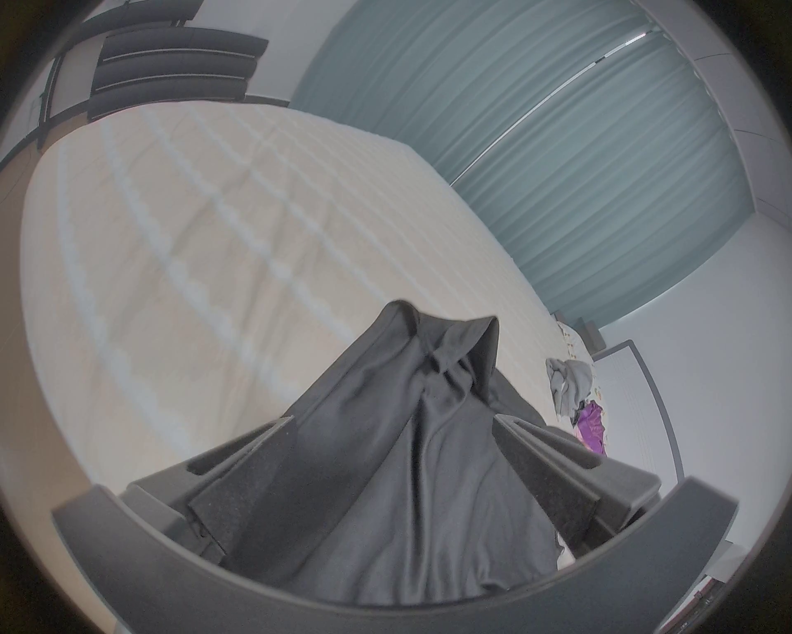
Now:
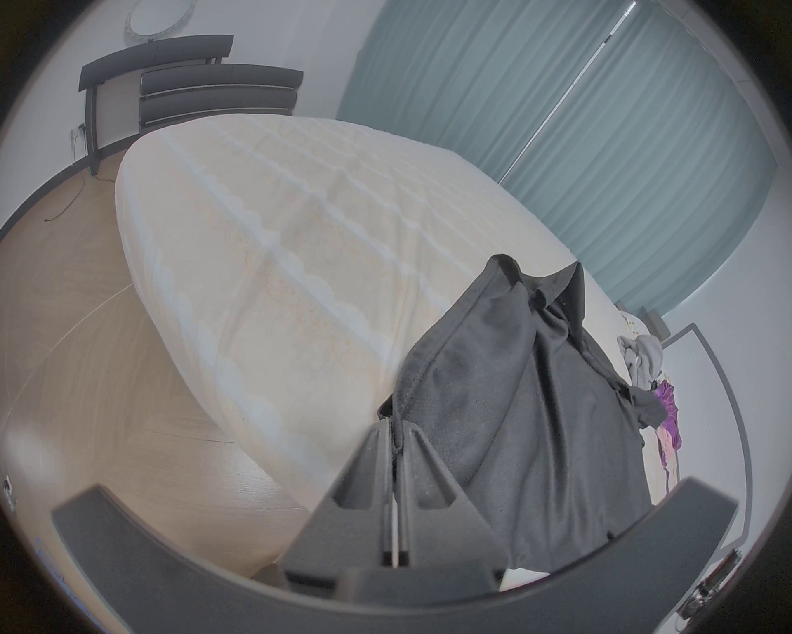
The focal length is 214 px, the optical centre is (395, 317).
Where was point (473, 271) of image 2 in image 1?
[354, 332]
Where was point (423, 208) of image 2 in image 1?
[313, 237]
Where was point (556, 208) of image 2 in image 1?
[506, 216]
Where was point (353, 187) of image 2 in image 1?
[219, 218]
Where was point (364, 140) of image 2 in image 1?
[283, 133]
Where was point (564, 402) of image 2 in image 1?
[440, 487]
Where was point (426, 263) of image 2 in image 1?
[281, 334]
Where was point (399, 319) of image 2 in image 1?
[225, 428]
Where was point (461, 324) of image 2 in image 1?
[301, 428]
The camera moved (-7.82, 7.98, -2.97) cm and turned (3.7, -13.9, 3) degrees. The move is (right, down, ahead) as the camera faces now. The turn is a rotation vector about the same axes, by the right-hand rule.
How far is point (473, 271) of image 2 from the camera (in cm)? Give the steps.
Match in image 1: (354, 332)
Lens distortion: small
With the camera's turn undone = (354, 332) rotated by (-3.7, 13.9, -3) degrees = (408, 346)
Disparity in y = 346 - 271 = 75 px
Pixels from centre = 346 - 317 = 29 px
Depth = (focal length * move down - pixels from centre * move ahead) / disparity = (214 * 7.98 - 29 * (-2.97)) / 75 = (1707.72 - (-86.13)) / 75 = 1793.85 / 75 = 23.9 cm
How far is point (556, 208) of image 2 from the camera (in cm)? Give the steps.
Match in image 1: (506, 216)
Lens distortion: too large to triangulate
Depth ~ 114.8 cm
